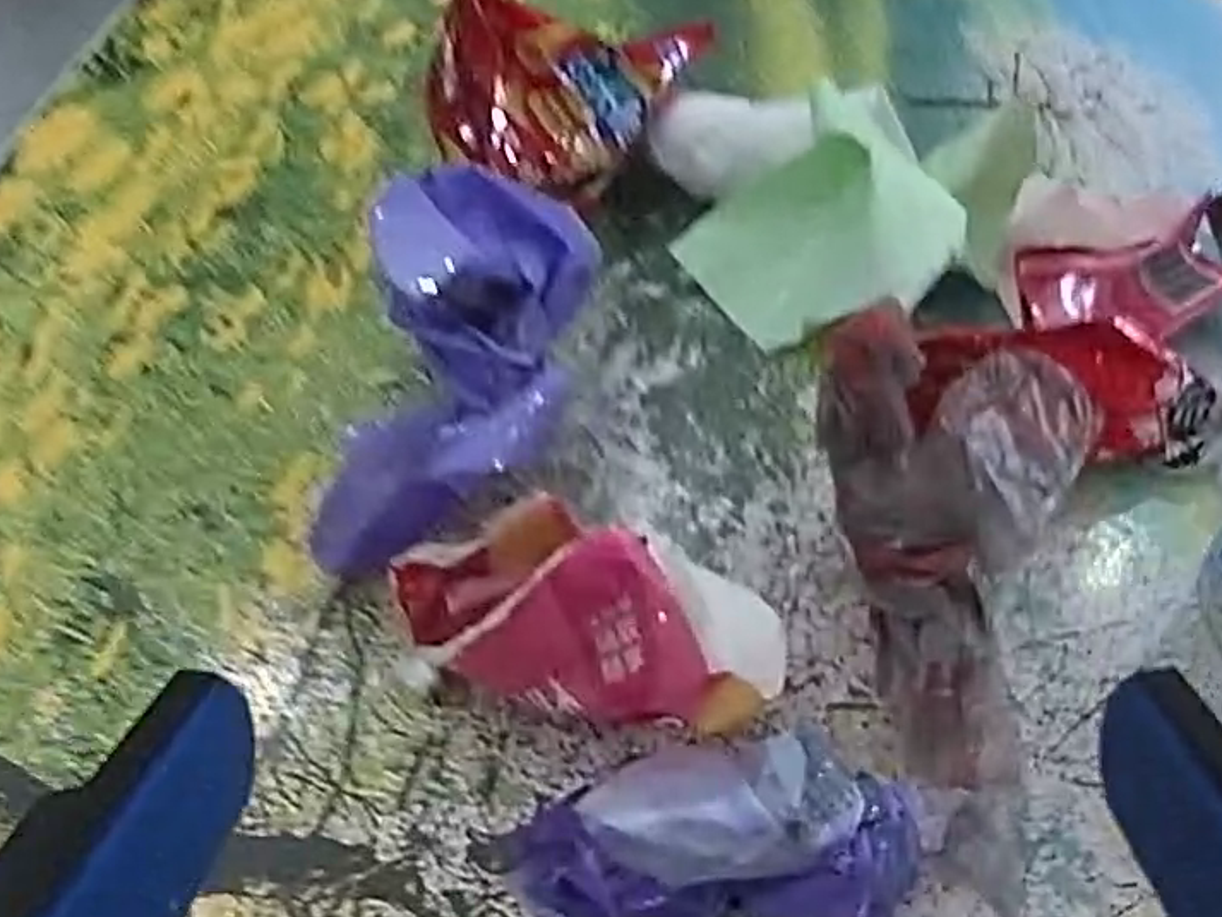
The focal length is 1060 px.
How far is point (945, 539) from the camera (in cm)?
19.5
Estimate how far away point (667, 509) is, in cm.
22.8
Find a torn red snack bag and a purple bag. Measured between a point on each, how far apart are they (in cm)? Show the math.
Torn red snack bag: pixel (537, 96), depth: about 27.1 cm
Purple bag: pixel (480, 259), depth: about 21.3 cm
Offset in the image plane: about 5.0 cm
Depth offset = 27.1 - 21.3 = 5.8 cm
Total distance = sqrt(offset in the image plane^2 + depth offset^2) = sqrt(5.0^2 + 5.8^2) = 7.7 cm
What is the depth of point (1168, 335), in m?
0.253
